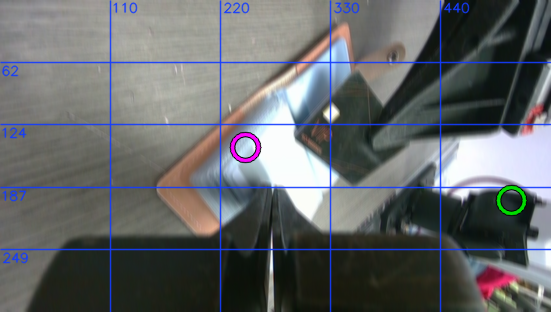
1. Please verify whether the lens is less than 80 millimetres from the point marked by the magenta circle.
Nope
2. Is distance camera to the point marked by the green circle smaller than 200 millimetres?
Nope
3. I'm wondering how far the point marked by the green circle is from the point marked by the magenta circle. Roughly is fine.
379 millimetres
